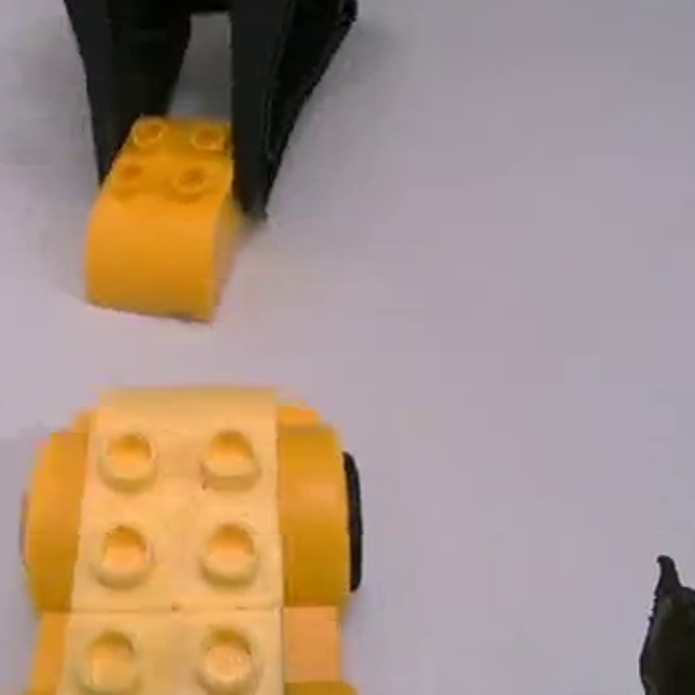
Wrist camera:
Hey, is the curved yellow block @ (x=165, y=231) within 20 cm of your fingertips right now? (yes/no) yes
